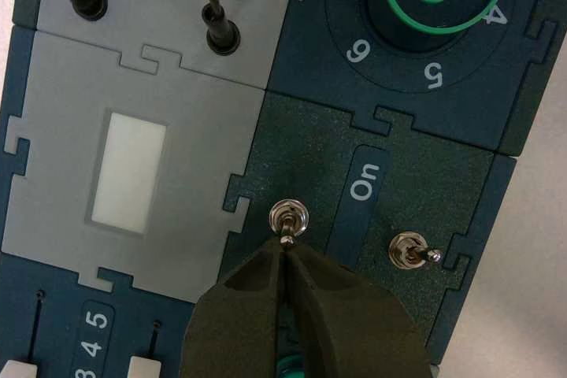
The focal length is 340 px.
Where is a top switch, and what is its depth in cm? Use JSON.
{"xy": [290, 220], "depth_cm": 14.5}
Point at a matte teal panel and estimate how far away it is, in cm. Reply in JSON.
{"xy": [335, 125], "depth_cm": 14.1}
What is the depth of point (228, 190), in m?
0.15
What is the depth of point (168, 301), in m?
0.15
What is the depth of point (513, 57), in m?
0.14
